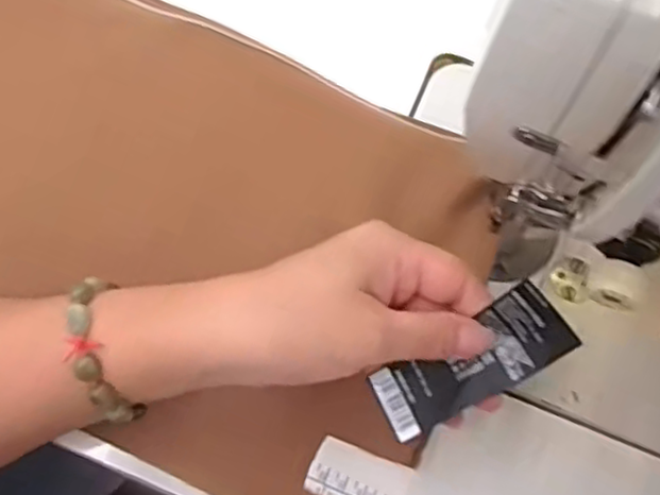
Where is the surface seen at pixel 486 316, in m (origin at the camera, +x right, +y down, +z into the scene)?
(0.069, 0.030, 0.321)

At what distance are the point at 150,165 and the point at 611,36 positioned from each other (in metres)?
0.269

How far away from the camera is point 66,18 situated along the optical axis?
43.4 centimetres

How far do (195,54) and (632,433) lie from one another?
0.315 metres

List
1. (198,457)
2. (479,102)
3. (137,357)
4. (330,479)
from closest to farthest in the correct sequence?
1. (479,102)
2. (137,357)
3. (330,479)
4. (198,457)

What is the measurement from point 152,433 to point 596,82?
0.290 metres

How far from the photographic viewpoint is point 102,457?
0.349 metres

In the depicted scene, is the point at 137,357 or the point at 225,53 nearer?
the point at 137,357

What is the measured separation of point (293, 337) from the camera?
298mm

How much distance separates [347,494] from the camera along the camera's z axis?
0.354 metres

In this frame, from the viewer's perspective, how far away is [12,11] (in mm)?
438

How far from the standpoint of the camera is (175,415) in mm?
394

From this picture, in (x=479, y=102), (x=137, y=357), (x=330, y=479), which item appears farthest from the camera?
(x=330, y=479)

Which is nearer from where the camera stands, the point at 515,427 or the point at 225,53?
the point at 515,427

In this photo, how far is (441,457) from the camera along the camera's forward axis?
1.187 feet

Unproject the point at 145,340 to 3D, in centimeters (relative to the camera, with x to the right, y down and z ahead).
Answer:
(-7.7, 3.9, 29.6)

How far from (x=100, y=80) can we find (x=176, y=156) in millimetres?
72

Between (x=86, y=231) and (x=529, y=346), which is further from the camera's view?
(x=86, y=231)

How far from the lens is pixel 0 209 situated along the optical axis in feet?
1.283

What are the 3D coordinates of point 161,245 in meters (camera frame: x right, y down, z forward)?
(-0.092, -0.001, 0.387)

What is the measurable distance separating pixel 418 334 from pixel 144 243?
16.5 cm

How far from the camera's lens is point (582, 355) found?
37.9 centimetres

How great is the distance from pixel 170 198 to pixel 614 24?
10.25 inches
